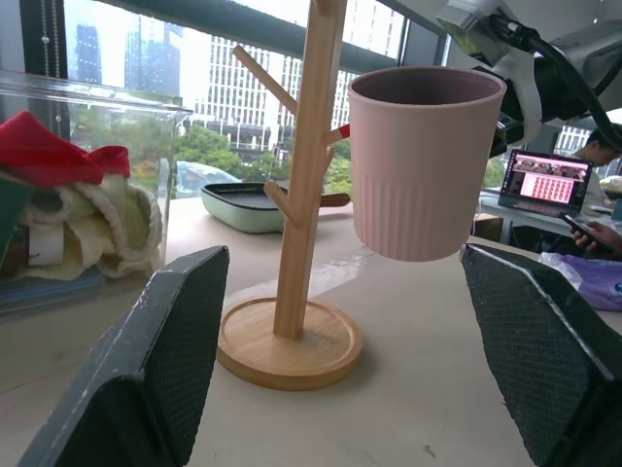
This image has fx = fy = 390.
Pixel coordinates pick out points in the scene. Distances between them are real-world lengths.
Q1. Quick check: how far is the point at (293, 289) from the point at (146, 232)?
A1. 15.7cm

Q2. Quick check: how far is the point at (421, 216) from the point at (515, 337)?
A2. 15.7cm

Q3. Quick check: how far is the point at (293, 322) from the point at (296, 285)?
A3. 3.2cm

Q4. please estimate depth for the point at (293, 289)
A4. 29.5cm

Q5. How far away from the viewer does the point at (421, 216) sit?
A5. 22.7cm

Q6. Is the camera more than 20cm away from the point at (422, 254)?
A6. Yes

